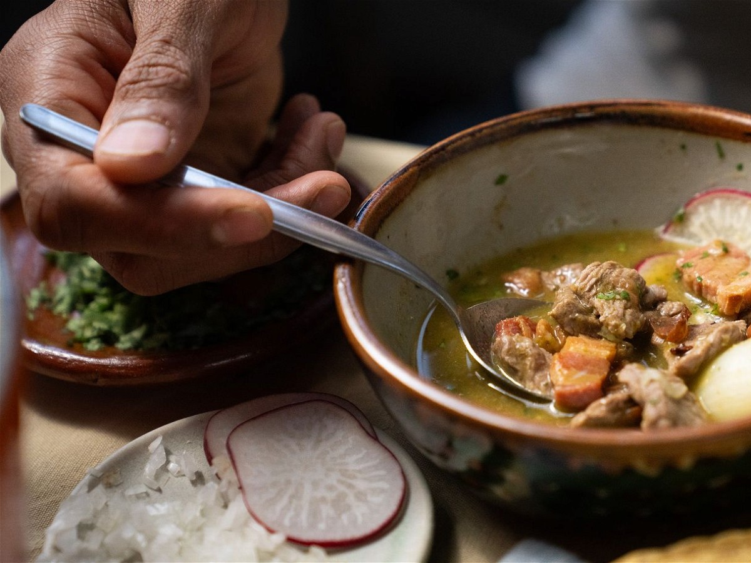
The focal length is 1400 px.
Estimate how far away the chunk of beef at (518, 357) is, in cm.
37.1
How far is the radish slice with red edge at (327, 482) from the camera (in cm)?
34.0
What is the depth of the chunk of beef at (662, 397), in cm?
33.2
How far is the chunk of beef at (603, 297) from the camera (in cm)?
38.0
